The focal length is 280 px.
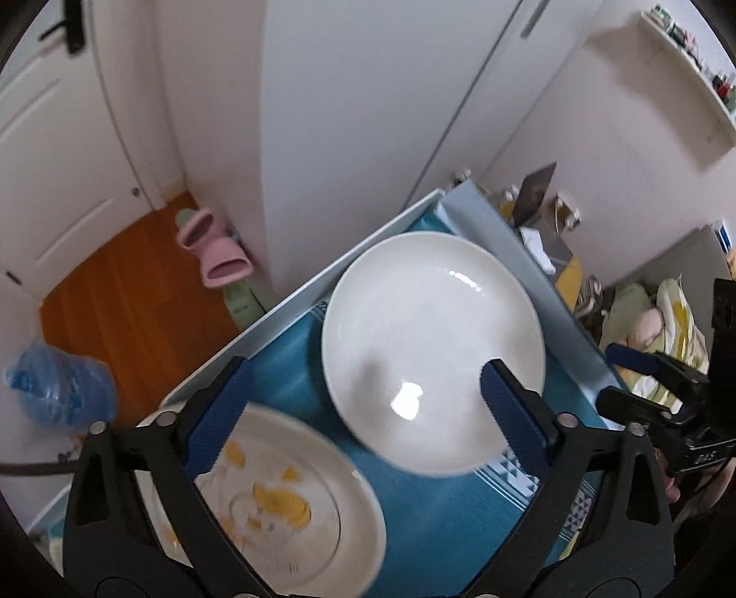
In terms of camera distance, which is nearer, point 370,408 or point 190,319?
point 370,408

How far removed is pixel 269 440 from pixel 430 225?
268 millimetres

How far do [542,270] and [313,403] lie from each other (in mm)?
265

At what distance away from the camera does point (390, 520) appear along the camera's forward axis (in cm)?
17.7

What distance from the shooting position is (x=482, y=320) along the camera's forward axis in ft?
0.884

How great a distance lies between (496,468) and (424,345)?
150 millimetres

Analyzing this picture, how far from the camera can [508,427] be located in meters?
0.082

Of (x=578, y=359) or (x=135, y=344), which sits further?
(x=135, y=344)

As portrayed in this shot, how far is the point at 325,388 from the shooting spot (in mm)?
219

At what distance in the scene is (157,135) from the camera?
0.639 meters

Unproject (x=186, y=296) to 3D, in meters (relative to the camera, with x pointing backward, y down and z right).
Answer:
(-0.901, 0.008, -0.668)

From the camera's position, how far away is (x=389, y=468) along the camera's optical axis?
200 mm

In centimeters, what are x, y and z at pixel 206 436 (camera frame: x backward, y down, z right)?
(-6.9, 4.4, -4.9)

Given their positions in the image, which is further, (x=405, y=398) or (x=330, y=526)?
(x=405, y=398)

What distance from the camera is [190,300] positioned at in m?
0.901

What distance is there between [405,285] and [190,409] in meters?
0.213

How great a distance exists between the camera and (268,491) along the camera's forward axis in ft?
0.553

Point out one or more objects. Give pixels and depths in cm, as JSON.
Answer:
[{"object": "yellow-patterned white plate", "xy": [295, 502], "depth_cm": 16.9}, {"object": "blue cloth", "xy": [437, 520], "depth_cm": 18.4}, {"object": "plain white bowl", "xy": [433, 350], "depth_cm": 24.9}]
